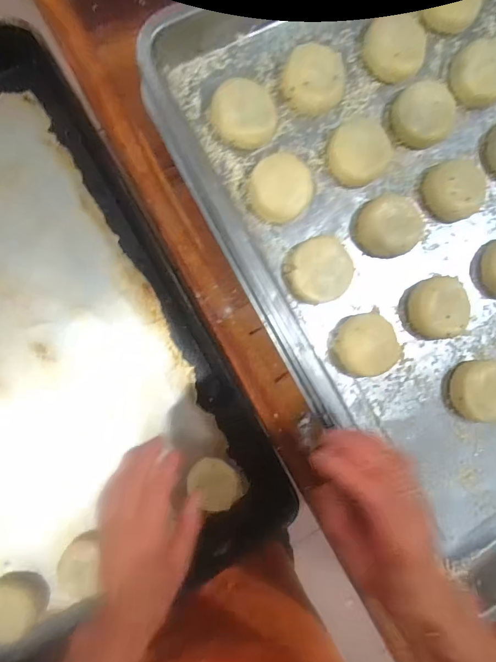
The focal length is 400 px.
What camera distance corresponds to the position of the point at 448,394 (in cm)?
40.5

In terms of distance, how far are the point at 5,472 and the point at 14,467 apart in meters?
0.010

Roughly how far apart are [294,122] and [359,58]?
96mm

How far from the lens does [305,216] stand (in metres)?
0.388

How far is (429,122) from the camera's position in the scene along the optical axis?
1.290 ft

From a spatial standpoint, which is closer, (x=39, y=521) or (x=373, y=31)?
(x=373, y=31)

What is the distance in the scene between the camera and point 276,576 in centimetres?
63.3

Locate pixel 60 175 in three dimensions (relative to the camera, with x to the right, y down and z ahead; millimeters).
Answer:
(-211, -174, 452)

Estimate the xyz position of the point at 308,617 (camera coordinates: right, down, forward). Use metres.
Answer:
(0.081, 0.386, 0.542)

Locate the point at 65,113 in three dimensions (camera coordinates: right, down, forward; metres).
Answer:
(-0.200, -0.239, 0.442)

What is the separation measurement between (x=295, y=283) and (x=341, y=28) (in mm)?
259

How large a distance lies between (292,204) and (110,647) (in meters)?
0.377

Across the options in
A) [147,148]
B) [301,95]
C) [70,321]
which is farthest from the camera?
[70,321]

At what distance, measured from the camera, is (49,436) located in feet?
1.515

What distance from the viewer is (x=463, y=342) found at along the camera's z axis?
412 mm

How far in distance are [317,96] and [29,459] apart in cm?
49.2

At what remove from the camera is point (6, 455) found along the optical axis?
45.3 centimetres

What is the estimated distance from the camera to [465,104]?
1.352 ft

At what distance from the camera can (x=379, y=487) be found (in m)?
0.262

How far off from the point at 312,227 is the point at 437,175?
139mm

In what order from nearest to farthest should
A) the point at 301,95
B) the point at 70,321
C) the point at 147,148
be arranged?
the point at 301,95
the point at 147,148
the point at 70,321

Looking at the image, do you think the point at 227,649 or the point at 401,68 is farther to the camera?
the point at 227,649

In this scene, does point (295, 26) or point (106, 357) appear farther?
point (106, 357)
